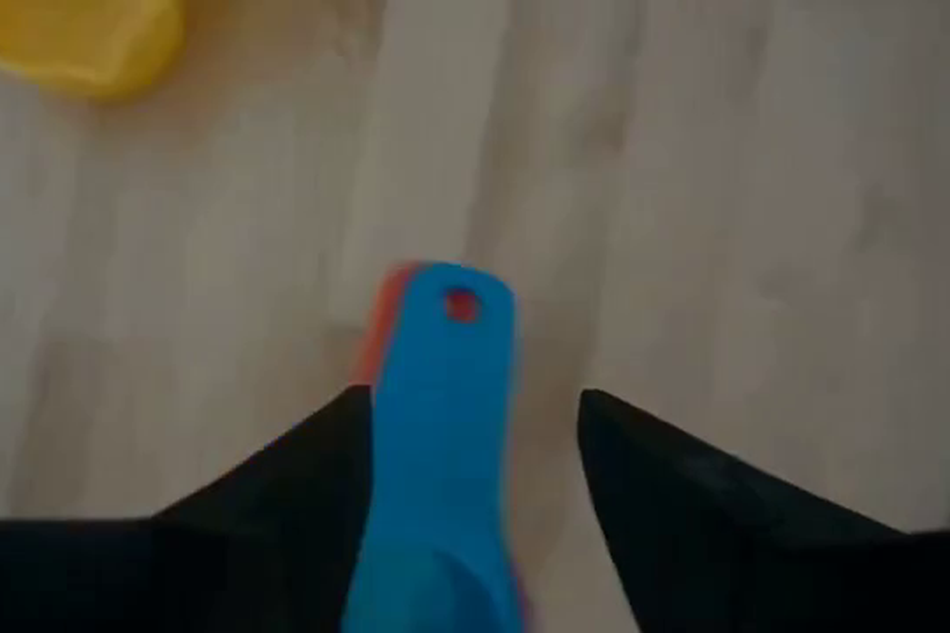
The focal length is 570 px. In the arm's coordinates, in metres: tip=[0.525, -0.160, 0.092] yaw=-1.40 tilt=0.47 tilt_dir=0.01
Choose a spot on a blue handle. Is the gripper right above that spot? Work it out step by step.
Blue handle: pixel (442, 405)
Spot straight below the gripper: (471, 415)
Error right in the image ≈ -0.008 m
Error up in the image ≈ 0.002 m
Image right, in the arm's axes = (cos(yaw), sin(yaw)) = (cos(-1.40), sin(-1.40)) = (0.170, -0.985)
Image up, in the arm's axes = (-sin(yaw), cos(yaw)) = (0.985, 0.170)
Move = error right × image right + error up × image up = -0.008 × (0.170, -0.985) + 0.002 × (0.985, 0.170) = (0.001, 0.008) m
New position = tip + move = (0.525, -0.160) + (0.001, 0.008) = (0.526, -0.152) m
Distance to move = √(0.001² + 0.008²) = 0.008 m
Lined up (within 0.02 m)? 0.008 < 0.02, so yes
